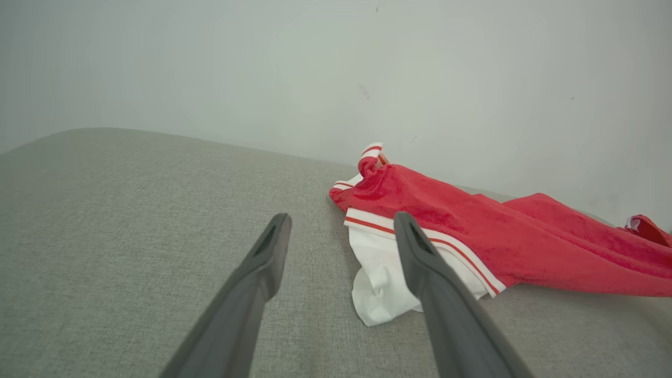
real distance point x=95, y=71 to point x=199, y=72: 23.0 cm
real distance point x=74, y=60 to point x=76, y=75: 3.4 cm
real distance point x=541, y=261 to point x=55, y=151: 53.3 cm
point x=541, y=261 camera range: 22.8 cm
point x=95, y=71 camera range: 55.1 cm
point x=55, y=151 depth value: 29.4 cm
further back: point x=540, y=310 or point x=76, y=75: point x=76, y=75
range to point x=199, y=72: 56.7 cm
